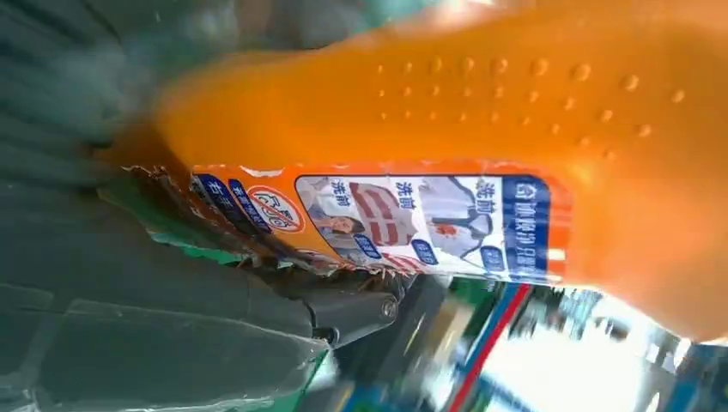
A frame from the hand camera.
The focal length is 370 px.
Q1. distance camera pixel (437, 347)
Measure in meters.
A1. 0.915

